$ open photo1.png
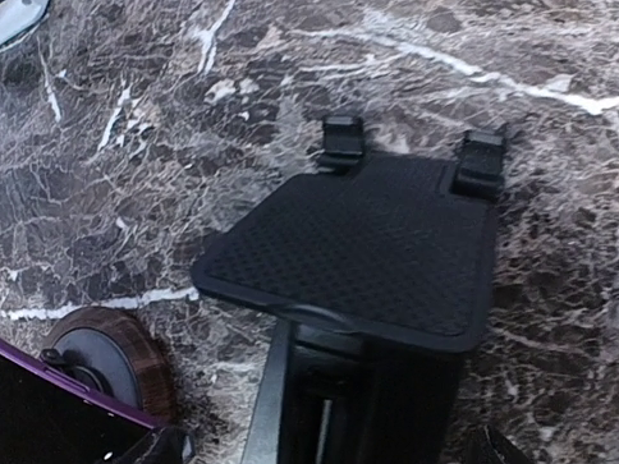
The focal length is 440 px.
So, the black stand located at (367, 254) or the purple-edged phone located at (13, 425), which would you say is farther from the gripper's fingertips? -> The purple-edged phone
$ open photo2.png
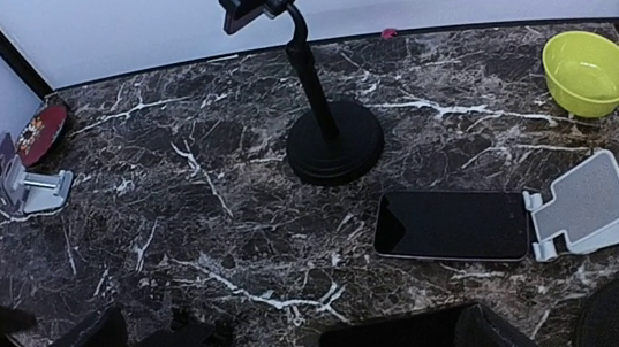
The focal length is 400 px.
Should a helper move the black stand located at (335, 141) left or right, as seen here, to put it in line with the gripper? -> Left
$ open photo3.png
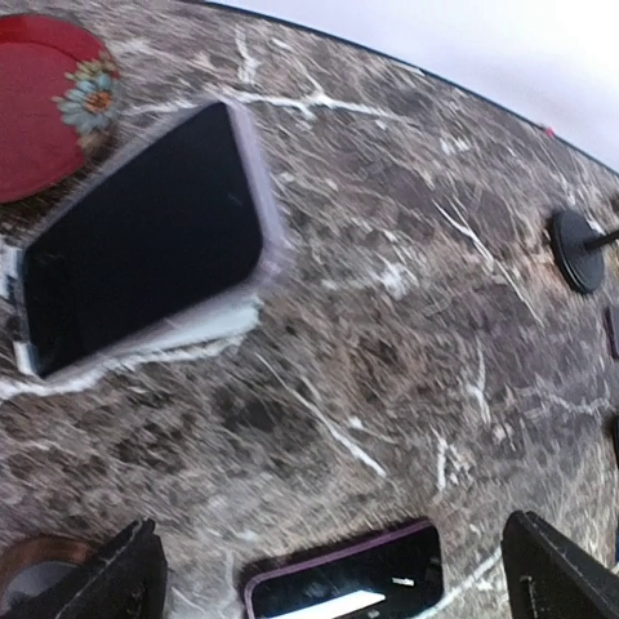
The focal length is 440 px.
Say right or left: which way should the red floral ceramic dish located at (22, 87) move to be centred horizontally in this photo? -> Right
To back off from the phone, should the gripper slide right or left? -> Left
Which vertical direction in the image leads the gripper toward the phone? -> Down
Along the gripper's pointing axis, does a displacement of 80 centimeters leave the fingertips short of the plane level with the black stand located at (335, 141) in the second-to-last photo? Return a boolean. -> False
